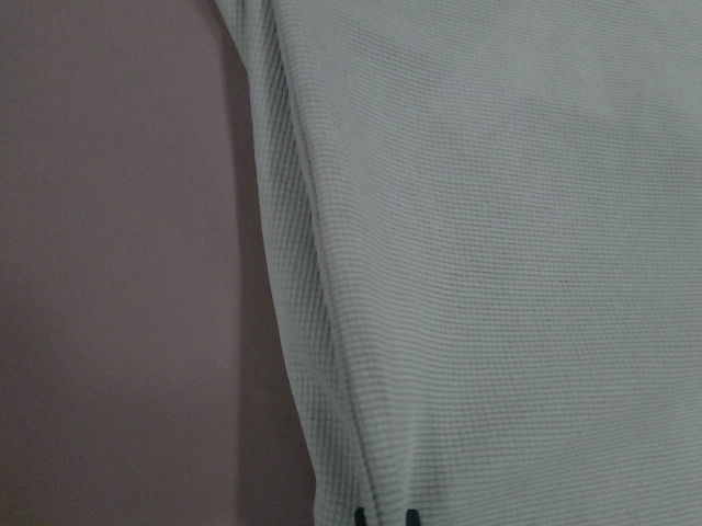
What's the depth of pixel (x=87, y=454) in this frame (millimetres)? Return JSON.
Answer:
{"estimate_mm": 150}
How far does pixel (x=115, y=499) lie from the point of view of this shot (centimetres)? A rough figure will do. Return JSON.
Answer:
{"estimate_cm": 15}
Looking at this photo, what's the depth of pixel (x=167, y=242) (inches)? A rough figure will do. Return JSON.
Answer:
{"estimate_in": 7}
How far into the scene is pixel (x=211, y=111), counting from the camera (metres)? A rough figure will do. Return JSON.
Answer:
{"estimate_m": 0.18}
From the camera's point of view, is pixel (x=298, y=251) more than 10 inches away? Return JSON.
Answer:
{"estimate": false}
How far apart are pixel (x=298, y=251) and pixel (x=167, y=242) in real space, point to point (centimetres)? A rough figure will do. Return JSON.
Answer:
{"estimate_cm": 4}
